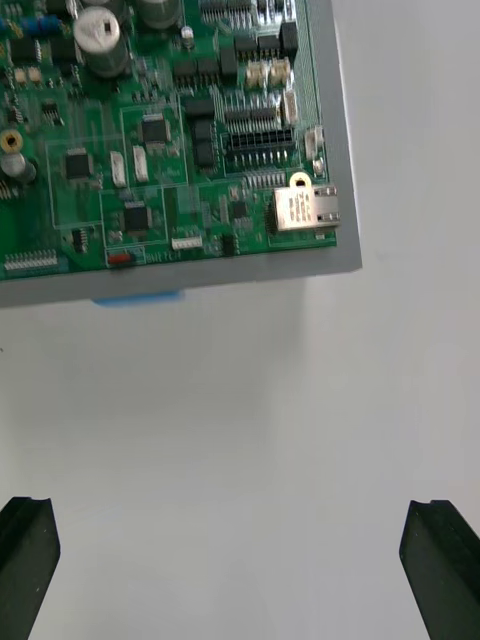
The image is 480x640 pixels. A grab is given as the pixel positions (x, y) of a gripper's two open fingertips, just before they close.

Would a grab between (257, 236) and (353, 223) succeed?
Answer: Yes

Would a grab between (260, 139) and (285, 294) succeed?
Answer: Yes

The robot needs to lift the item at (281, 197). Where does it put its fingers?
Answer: [[298, 164], [307, 259]]

